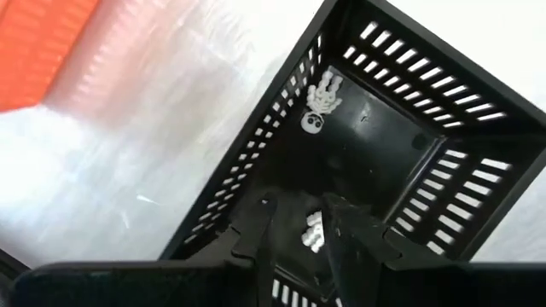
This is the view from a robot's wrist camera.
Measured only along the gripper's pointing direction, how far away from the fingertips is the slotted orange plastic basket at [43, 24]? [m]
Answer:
0.047 m
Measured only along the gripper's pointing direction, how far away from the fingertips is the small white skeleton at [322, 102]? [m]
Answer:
0.057 m
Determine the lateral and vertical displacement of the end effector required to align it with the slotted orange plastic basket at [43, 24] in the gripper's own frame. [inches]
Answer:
4.8 in to the left, 2.8 in up
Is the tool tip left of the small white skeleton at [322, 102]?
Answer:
Yes
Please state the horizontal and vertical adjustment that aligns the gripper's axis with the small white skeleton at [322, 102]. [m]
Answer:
0.016 m to the right, 0.031 m up
